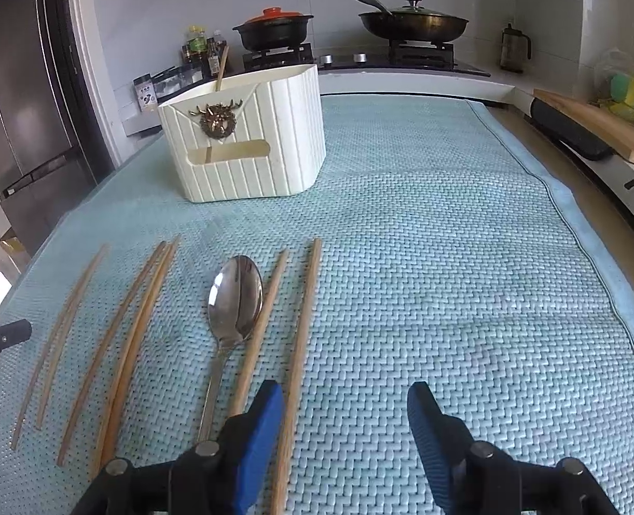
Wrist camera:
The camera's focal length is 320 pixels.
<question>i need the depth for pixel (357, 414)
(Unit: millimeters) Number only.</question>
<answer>153</answer>
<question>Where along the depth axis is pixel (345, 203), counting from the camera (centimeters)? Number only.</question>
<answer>31.4</answer>
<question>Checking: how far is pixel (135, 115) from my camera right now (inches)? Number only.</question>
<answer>31.1</answer>
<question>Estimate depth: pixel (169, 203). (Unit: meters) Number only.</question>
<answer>0.377</answer>
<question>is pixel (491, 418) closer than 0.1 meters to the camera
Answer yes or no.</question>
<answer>No</answer>
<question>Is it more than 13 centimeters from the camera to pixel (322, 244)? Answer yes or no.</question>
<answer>Yes</answer>
